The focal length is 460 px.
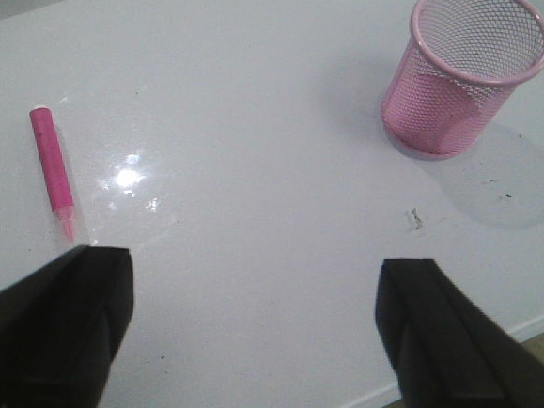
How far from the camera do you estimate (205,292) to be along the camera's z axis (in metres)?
0.32

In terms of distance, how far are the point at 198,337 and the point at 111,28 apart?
0.29 metres

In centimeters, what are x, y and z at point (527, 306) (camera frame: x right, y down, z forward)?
(17.4, 7.0, 32.5)

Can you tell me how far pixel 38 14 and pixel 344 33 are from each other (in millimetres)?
287

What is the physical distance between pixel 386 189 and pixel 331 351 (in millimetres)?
128

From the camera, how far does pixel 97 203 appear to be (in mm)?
347

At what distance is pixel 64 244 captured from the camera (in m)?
0.33

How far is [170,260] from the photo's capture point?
13.02 inches

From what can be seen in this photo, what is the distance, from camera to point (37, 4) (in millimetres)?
429

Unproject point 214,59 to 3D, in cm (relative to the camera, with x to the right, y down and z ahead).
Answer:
(-5.1, -13.0, 40.7)

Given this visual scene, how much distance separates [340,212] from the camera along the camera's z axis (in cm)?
34.9

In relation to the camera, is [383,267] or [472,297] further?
[472,297]

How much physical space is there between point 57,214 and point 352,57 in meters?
0.28

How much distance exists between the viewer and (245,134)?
37.6cm

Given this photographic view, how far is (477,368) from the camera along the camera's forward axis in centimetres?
7.6

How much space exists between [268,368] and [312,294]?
5.6cm

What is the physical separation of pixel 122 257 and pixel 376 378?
0.24 meters

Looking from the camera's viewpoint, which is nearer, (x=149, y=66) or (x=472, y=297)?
(x=472, y=297)

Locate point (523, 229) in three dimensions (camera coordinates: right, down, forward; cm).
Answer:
(18.5, 1.9, 34.8)

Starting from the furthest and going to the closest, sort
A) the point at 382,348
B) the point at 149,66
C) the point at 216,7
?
the point at 216,7 → the point at 149,66 → the point at 382,348

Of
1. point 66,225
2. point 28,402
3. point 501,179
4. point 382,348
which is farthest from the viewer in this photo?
point 501,179

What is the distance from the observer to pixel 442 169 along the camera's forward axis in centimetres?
36.7

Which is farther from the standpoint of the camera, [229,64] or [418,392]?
[229,64]
